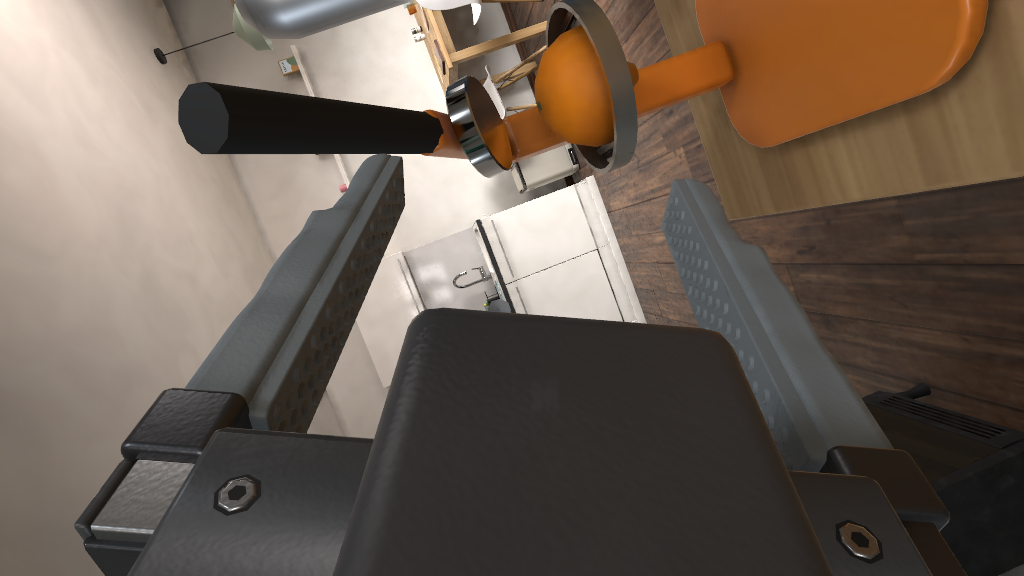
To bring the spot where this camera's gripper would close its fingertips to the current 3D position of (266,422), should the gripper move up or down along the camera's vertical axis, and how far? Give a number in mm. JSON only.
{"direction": "down", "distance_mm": 50}

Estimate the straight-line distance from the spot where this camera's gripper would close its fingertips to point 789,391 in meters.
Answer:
0.097

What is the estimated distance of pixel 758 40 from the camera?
378 mm

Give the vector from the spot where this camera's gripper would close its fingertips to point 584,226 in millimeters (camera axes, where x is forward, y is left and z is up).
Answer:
(3681, -513, 412)

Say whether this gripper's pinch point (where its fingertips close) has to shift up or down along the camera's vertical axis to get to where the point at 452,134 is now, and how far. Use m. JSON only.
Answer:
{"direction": "up", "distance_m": 0.056}

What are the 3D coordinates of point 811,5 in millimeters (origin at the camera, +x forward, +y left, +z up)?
(323, -180, 170)

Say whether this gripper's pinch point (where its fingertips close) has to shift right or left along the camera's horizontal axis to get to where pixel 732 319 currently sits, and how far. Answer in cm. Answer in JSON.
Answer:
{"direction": "right", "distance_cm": 3.8}

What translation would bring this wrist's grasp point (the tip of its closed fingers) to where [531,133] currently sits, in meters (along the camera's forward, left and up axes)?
(0.230, -0.007, 0.084)

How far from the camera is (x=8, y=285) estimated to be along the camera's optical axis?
5.424 ft

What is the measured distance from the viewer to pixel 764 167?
44.8 centimetres

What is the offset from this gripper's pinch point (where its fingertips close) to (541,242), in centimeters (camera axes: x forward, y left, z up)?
(365.2, -20.3, 29.4)

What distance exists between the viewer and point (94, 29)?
2805mm

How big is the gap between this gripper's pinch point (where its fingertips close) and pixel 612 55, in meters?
0.155

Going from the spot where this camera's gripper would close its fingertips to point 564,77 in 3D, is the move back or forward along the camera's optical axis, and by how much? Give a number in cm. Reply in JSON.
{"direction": "forward", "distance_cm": 13.7}

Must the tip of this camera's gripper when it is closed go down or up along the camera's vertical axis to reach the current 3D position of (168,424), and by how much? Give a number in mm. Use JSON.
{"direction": "down", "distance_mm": 48}

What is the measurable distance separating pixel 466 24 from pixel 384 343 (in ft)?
8.480

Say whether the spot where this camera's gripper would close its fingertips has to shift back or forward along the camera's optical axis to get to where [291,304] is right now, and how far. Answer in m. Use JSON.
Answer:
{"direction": "back", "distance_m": 0.067}

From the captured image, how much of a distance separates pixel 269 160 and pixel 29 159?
2.243 metres

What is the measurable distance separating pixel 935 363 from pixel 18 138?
311.3 cm

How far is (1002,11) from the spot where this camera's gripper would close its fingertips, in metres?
0.245
